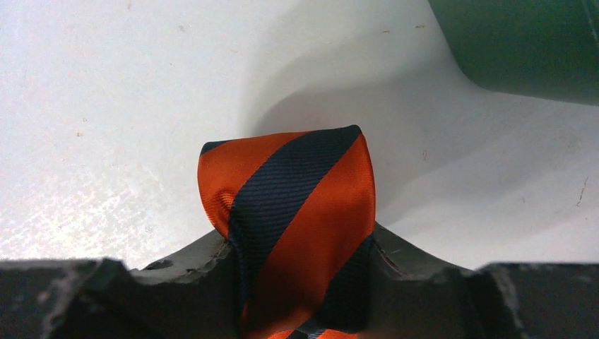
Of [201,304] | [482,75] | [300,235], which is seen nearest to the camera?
[201,304]

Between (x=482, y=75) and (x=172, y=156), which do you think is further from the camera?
(x=172, y=156)

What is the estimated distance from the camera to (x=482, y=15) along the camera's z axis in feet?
0.30

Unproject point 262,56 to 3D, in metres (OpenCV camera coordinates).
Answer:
(-0.018, -0.051, 0.135)

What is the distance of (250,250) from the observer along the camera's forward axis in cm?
9.3

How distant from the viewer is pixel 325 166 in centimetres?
9.7

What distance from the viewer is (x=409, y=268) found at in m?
0.07

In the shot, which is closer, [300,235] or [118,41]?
[300,235]

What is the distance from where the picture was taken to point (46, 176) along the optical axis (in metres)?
0.15

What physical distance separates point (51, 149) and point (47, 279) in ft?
0.50

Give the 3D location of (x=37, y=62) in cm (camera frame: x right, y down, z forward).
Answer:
(-12.2, -5.0, 13.9)

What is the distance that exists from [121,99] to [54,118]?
0.119 feet

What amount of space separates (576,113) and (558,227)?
57 mm

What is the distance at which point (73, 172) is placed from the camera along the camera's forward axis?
0.502ft

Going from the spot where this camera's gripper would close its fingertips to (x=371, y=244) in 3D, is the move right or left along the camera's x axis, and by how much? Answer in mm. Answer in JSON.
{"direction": "right", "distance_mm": 22}

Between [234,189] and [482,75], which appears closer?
[234,189]

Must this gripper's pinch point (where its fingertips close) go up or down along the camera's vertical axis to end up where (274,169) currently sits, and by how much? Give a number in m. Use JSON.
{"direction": "up", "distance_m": 0.018}

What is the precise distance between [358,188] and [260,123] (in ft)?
0.22

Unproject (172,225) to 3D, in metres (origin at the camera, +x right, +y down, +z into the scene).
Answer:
(-0.068, 0.029, 0.159)

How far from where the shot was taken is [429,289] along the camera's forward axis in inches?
1.86

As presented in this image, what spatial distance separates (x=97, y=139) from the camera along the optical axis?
148 mm

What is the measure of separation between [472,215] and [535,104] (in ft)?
0.19

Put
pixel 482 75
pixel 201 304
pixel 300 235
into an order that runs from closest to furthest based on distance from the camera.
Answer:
pixel 201 304 → pixel 300 235 → pixel 482 75

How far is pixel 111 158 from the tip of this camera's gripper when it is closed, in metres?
0.10

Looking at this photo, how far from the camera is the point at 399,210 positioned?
0.15 meters

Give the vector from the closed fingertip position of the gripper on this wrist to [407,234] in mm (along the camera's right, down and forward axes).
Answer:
(55, 15, 6)

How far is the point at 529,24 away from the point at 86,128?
0.18 metres
